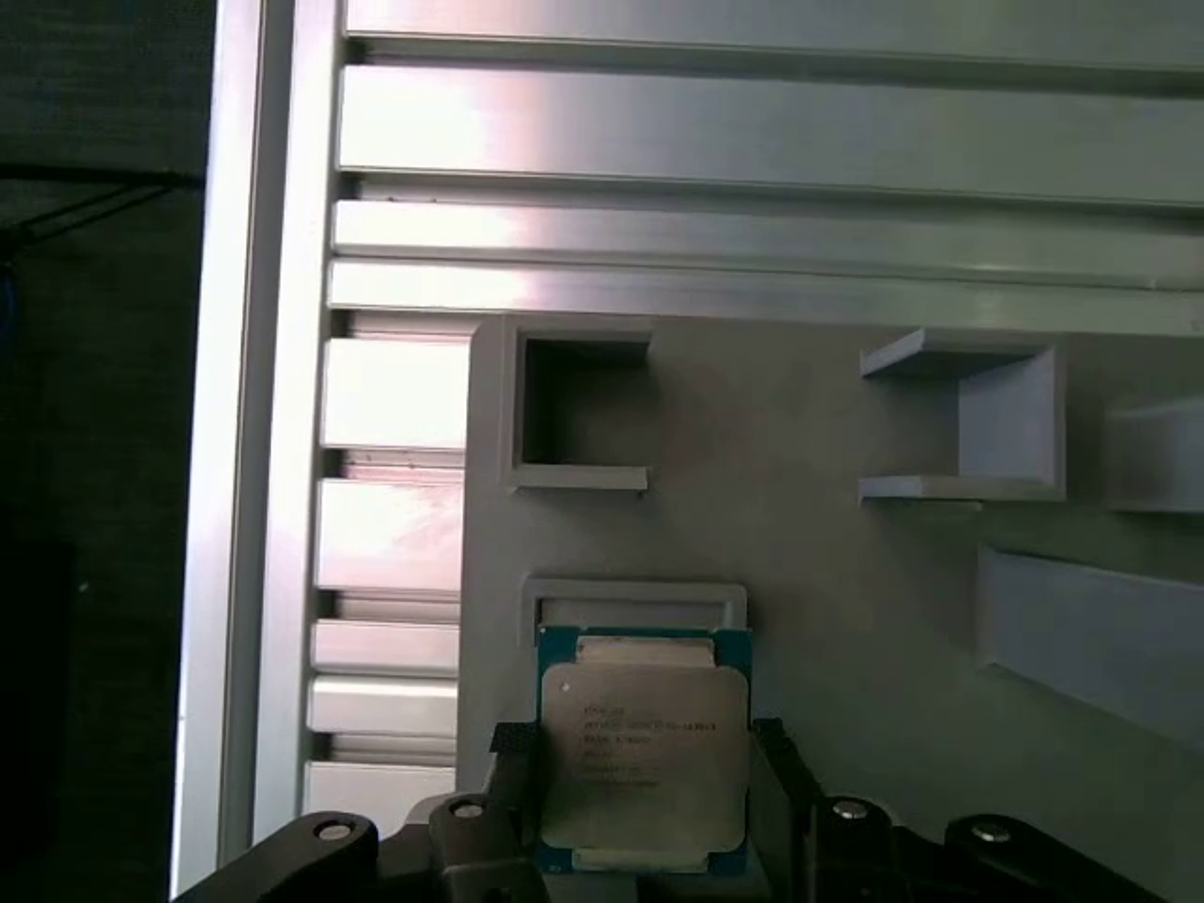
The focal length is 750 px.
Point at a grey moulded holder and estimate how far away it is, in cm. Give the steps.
Location: (1009, 380)
Edges: (962, 333), (962, 499)
Size in pixels = 499 - 333 = 166 px
Physical size: about 3.7 cm
Depth = focal length * physical size / size in pixels = 750 * 3.7 / 166 = 16.7 cm
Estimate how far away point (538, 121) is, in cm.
21.4
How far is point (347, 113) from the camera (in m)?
0.214
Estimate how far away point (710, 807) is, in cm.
15.0
